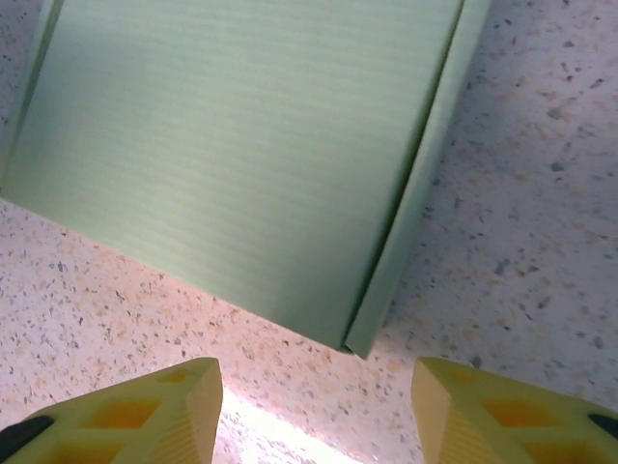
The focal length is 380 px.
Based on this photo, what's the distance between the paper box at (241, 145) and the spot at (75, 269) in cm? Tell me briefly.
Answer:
Best guess: 12 centimetres.
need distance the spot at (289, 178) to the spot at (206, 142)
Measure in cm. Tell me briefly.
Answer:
Estimated: 3 centimetres.
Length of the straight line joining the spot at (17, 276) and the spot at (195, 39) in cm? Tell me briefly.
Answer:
Somewhere around 16 centimetres.
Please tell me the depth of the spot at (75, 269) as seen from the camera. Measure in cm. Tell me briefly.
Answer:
Estimated at 18 centimetres.
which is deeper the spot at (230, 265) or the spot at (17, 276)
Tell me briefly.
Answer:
The spot at (17, 276), it's more distant.
